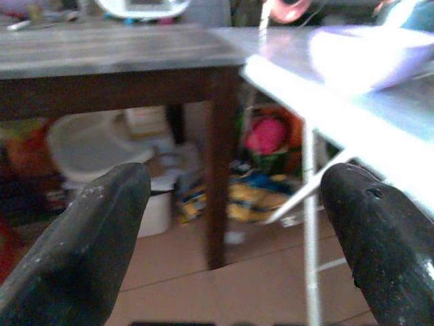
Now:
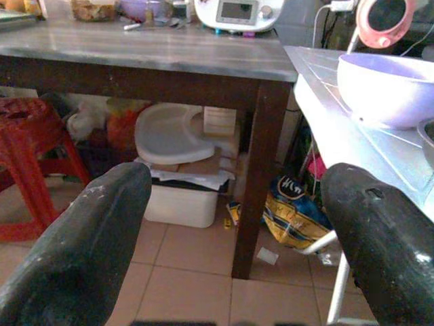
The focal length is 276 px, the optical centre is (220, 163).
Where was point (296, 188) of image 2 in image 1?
[244, 165]
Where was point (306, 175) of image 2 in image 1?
[247, 150]
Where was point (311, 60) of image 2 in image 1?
[246, 39]
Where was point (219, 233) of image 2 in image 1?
[177, 232]
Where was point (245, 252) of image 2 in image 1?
[219, 241]
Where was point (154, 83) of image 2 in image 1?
[94, 90]
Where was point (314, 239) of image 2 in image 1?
[276, 207]
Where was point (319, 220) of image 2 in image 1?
[275, 188]
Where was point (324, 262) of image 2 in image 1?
[288, 224]
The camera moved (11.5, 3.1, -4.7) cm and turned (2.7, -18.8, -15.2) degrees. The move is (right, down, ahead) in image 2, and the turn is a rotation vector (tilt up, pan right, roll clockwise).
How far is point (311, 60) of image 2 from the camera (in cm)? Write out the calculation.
Same point in image 1: (246, 39)
Lens distortion: small
Without the rotation = (246, 39) rotated by (-2.7, 18.8, 15.2) degrees = (376, 66)
Parallax in x = 376 - 311 = 65 px
Pixels from centre = 376 - 220 = 156 px
Depth = (focal length * move right - pixels from centre * move ahead) / parallax = (276 * 11.5 - 156 * (-4.7)) / 65 = (3174 - (-733.2)) / 65 = 3907.2 / 65 = 60.1 cm
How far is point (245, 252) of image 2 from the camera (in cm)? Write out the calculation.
Same point in image 1: (219, 241)
Lens distortion: small
Without the rotation = (219, 241) rotated by (-2.7, 18.8, 15.2) degrees = (288, 268)
Parallax in x = 288 - 245 = 43 px
Pixels from centre = 288 - 220 = 68 px
Depth = (focal length * move right - pixels from centre * move ahead) / parallax = (276 * 11.5 - 68 * (-4.7)) / 43 = (3174 - (-319.6)) / 43 = 3493.6 / 43 = 81.2 cm
